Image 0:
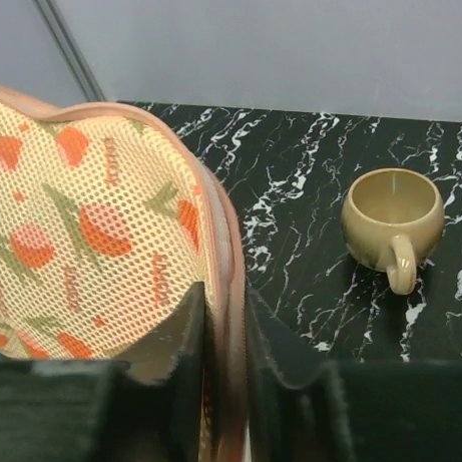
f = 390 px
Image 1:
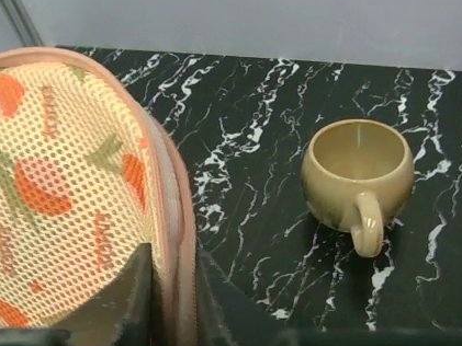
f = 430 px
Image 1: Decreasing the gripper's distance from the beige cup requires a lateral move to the right.
